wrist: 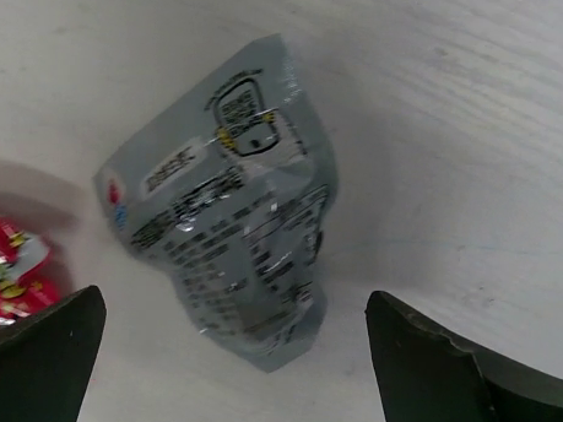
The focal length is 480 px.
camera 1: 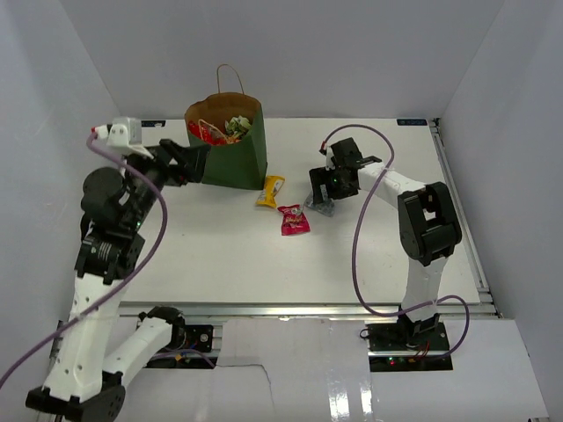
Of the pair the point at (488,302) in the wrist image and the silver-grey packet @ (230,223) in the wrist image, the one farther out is the point at (488,302) in the wrist image.
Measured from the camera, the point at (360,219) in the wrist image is 6.5 in away.
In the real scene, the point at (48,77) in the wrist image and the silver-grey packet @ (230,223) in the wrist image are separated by 3.4 in, point to point.
